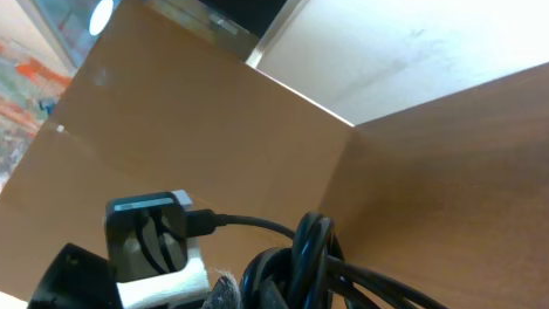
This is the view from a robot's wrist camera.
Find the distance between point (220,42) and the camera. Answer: ~113.6 cm
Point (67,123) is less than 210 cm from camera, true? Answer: Yes
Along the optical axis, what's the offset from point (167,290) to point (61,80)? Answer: ~245.7 cm
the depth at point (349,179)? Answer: ~106.5 cm
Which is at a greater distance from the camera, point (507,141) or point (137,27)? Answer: Point (137,27)
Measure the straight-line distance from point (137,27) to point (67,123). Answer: ~33.1 cm
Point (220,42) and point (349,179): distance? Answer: ~55.1 cm
